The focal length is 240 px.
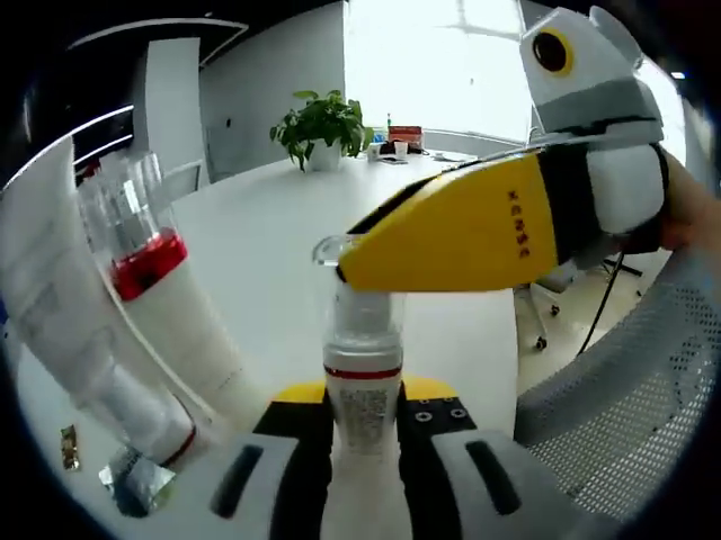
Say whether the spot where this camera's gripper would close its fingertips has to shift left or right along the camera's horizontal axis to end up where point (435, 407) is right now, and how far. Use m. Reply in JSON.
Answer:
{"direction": "right", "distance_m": 0.028}

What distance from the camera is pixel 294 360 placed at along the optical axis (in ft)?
0.562

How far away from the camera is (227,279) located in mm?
266

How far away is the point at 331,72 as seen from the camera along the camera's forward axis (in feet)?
5.757

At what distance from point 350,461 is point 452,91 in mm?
2363

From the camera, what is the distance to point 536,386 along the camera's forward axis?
12.6 centimetres

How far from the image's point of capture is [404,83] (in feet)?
5.475

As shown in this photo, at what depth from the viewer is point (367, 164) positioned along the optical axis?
2.935 ft

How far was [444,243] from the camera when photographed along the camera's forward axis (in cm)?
4.7

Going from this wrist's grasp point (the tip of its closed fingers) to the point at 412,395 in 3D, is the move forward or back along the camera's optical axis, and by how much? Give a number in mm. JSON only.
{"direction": "back", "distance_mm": 42}

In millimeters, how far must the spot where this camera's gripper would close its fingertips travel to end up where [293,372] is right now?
69

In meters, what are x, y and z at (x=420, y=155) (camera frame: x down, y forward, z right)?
(-0.621, 1.170, 0.304)

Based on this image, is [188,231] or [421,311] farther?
[188,231]

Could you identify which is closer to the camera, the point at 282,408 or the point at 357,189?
the point at 282,408

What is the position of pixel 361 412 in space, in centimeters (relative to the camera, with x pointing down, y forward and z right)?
(5.4, 7.9, -0.2)

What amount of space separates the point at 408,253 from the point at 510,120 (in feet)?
7.650

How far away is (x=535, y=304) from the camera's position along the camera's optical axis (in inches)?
47.42

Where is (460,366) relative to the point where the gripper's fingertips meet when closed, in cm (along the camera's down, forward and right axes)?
(2.3, 3.6, 7.5)

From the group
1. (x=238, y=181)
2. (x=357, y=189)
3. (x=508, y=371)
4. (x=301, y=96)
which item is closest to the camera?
(x=508, y=371)

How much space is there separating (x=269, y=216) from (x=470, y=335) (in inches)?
16.36

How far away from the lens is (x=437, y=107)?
1703mm

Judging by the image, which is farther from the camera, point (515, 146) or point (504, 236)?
point (515, 146)

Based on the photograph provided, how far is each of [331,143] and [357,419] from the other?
844mm

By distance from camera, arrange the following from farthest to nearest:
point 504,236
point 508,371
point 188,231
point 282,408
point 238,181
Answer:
point 238,181 > point 188,231 > point 508,371 > point 282,408 > point 504,236

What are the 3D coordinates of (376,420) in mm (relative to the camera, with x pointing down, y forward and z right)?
(59, 79, 5)

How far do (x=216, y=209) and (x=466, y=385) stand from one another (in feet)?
2.155

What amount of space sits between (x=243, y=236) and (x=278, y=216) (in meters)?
0.092
